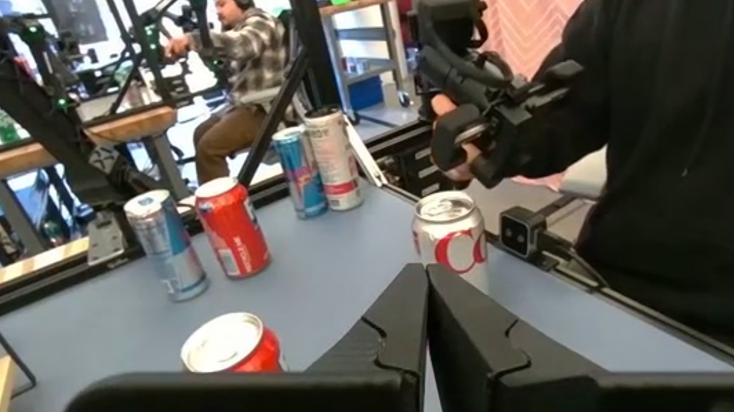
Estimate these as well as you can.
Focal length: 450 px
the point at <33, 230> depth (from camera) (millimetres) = 1636
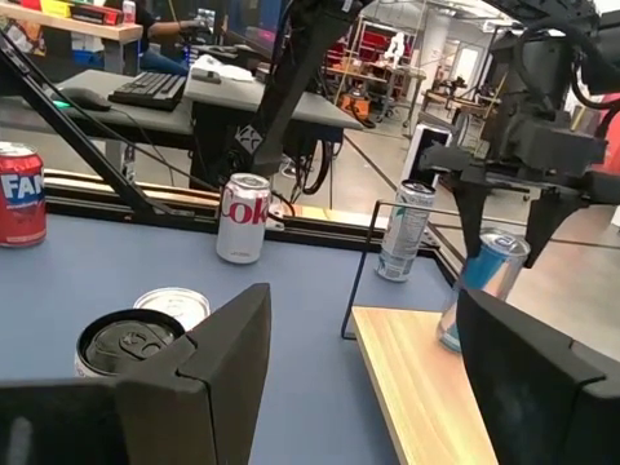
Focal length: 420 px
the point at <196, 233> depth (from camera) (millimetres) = 689
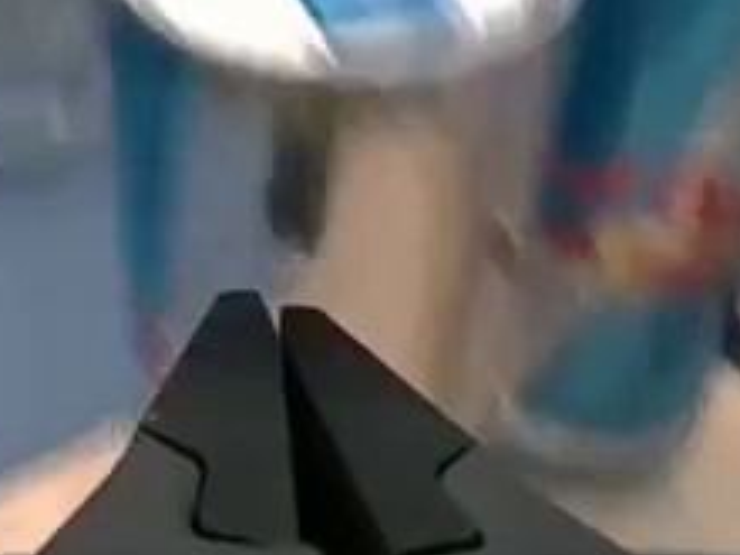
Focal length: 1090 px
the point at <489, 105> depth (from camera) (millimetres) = 112
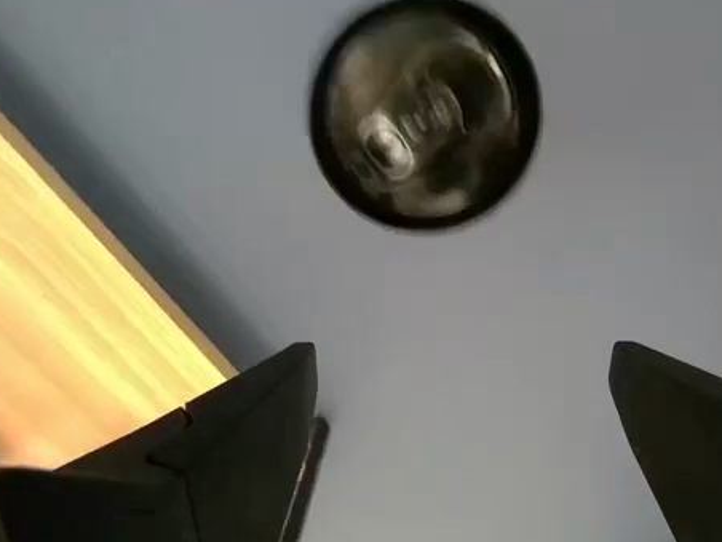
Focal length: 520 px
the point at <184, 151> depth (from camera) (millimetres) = 281
